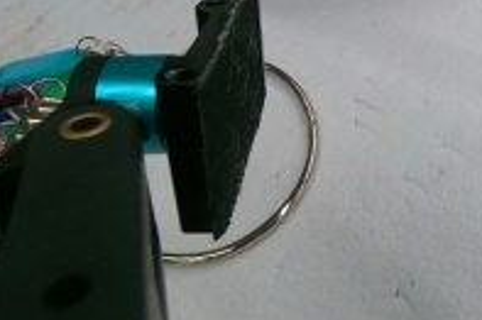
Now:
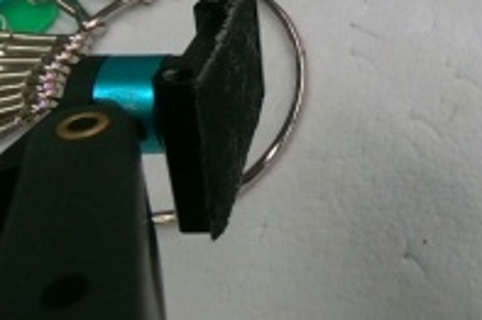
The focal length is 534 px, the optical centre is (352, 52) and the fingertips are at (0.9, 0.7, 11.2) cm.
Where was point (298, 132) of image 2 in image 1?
[309, 190]
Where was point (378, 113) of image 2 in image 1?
[376, 174]
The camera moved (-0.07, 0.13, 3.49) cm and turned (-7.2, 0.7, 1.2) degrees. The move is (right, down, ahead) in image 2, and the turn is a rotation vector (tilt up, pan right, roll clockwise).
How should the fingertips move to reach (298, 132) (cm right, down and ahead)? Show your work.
Match in image 1: (309, 190)
Lens distortion: small, but the point shifts too little to triangulate reliably
Estimated depth ≈ 15.6 cm
Right of the camera = (x - centre x) × depth / focal length = (298 - 352) × 15.6 / 534 = -1.6 cm
Down from the camera = (y - centre y) × depth / focal length = (132 - 52) × 15.6 / 534 = 2.3 cm
Offset = (right, down, depth) - fingertips = (-1.6, 2.3, 15.6) - (0.9, 0.7, 11.2) = (-2.5, 1.6, 4.4) cm
Between the fingers? no
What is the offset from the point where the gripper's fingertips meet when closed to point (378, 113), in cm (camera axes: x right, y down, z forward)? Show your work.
Match in image 1: (376, 174)
Lens distortion: small
Without the rotation = (376, 174) rotated by (7.2, -0.7, -1.2) degrees = (371, 105)
Disparity in y = 105 - 113 = -8 px, too small to triangulate
Estimated depth ≈ 15.7 cm
Right of the camera = (x - centre x) × depth / focal length = (378 - 352) × 15.7 / 534 = 0.8 cm
Down from the camera = (y - centre y) × depth / focal length = (113 - 52) × 15.7 / 534 = 1.8 cm
Offset = (right, down, depth) - fingertips = (0.8, 1.8, 15.7) - (0.9, 0.7, 11.2) = (-0.1, 1.1, 4.5) cm
Between the fingers? no
